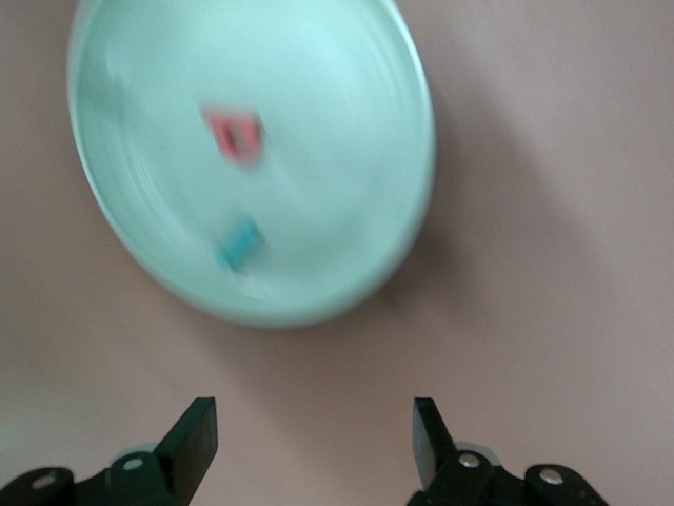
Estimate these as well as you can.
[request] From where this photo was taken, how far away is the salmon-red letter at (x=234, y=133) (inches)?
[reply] 9.1 in
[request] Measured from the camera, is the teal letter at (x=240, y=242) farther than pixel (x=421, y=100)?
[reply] Yep
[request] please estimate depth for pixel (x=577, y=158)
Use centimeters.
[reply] 19.6 cm
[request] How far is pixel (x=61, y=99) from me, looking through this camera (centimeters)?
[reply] 25.6 cm
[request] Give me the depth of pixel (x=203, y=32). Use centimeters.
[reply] 21.5 cm
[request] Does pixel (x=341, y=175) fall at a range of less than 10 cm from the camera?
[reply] Nope
